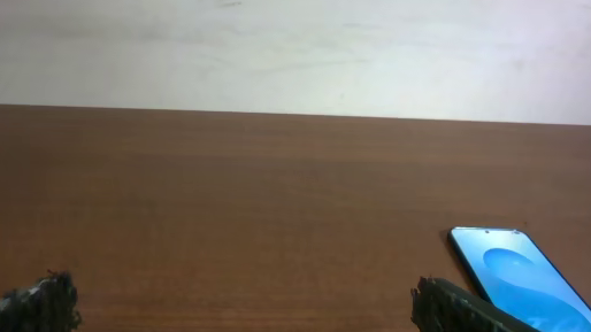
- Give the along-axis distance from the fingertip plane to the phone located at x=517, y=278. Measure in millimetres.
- About 170 millimetres.
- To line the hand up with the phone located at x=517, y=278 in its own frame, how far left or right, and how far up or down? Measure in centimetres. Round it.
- Move the gripper 23 centimetres to the right and 16 centimetres down.
